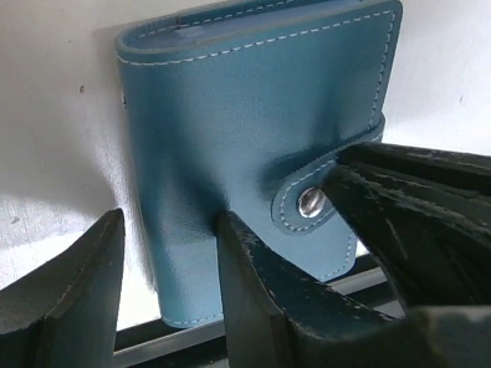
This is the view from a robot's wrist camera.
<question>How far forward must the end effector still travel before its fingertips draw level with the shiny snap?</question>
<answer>I'd say 8 mm.</answer>
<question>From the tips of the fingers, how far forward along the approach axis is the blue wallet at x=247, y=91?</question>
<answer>14 mm from the fingertips.</answer>
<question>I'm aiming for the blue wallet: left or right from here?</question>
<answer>Right, as far as I can tell.</answer>
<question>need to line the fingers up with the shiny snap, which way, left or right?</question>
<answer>From what I can see, right.</answer>
